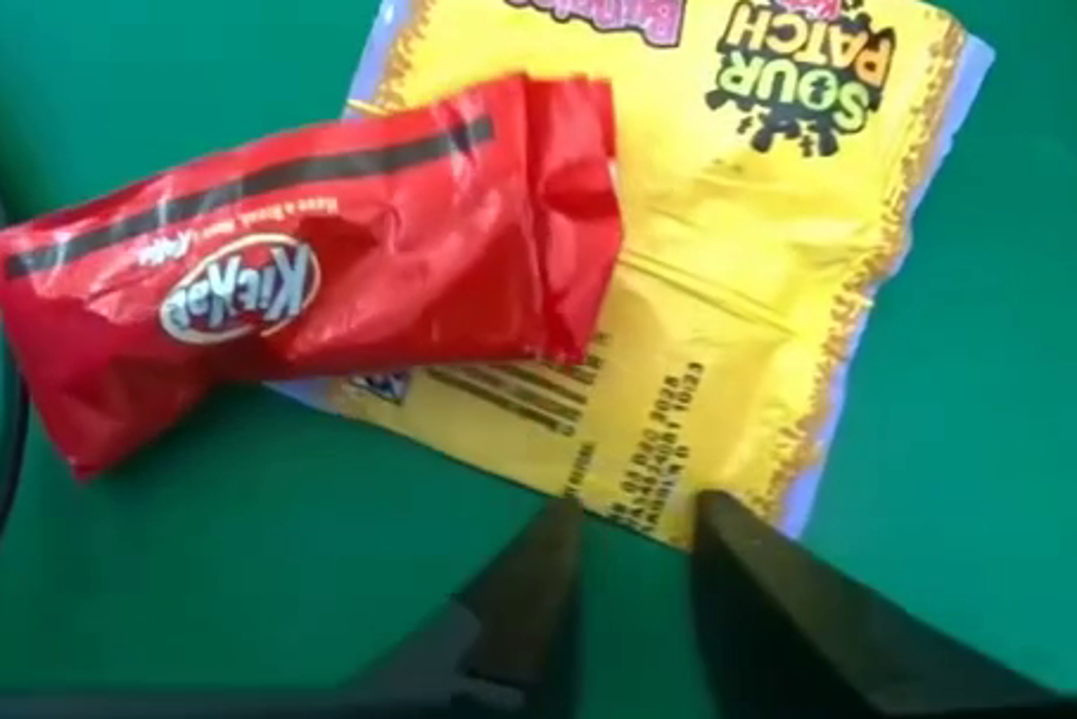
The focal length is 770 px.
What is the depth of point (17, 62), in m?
0.116
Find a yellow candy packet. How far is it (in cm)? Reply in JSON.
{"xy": [750, 304], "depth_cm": 10.2}
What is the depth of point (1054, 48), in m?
0.113
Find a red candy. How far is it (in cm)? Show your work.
Pixel: (392, 243)
Endpoints: (13, 343), (616, 201)
Apparent span = √((616 − 13)² + (343 − 201)²) = 619 px
Actual span ≈ 7.7 cm
Distance from the camera = focal length × actual span ÷ apparent span = 770 × 7.7 ÷ 619 = 9.6 cm
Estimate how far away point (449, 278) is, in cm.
9.1
